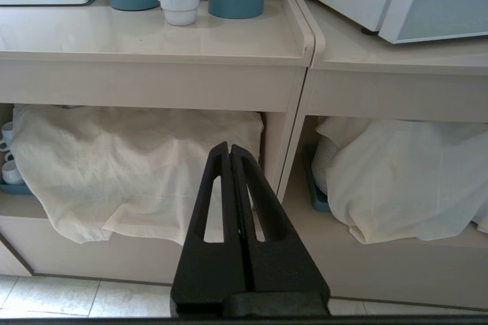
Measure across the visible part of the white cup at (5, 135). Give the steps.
Real span ~ 9.6 cm
Edge pixels: (1, 151), (9, 121)
Span in the image = sqrt((9 - 1)**2 + (151 - 121)**2) = 31 px
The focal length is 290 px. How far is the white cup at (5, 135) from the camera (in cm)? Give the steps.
Depth = focal length * real span / span in the image = 290 * 9.6 / 31 = 89.8 cm
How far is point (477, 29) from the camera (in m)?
0.465
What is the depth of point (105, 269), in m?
1.012
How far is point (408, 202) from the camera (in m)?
0.735
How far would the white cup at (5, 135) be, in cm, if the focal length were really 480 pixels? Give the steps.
Depth = focal length * real span / span in the image = 480 * 9.6 / 31 = 148.6 cm
